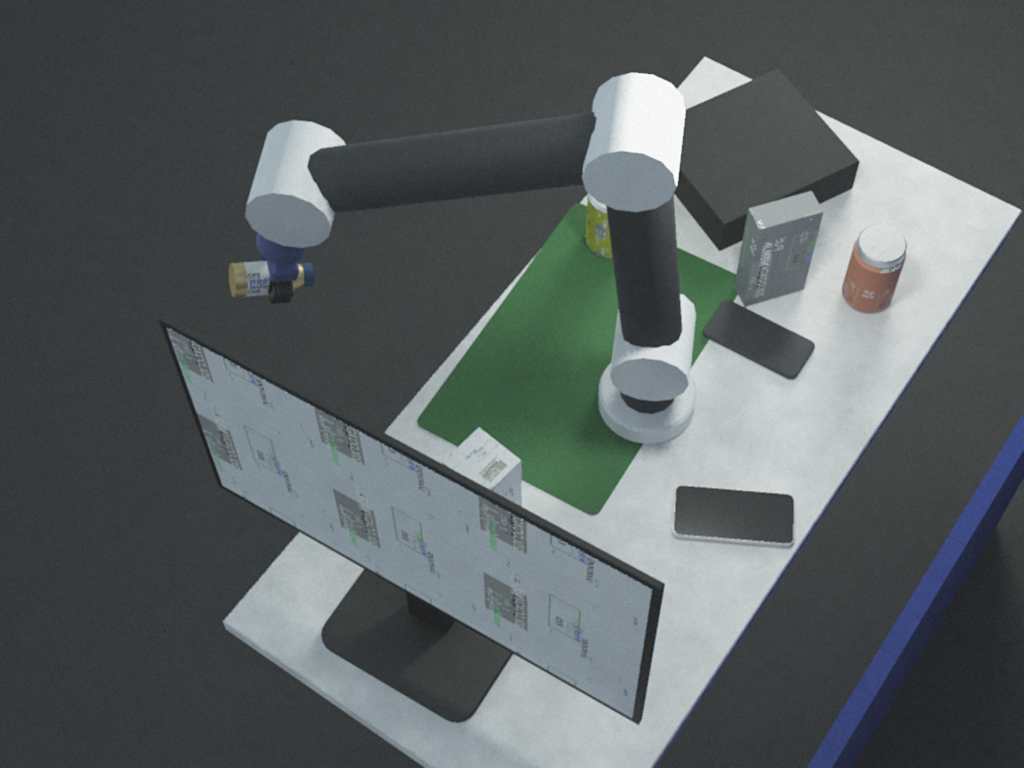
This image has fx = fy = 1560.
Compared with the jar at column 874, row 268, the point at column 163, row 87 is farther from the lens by 144 cm.
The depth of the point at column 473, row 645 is 191 cm.
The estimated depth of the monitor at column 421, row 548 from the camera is 171 cm.
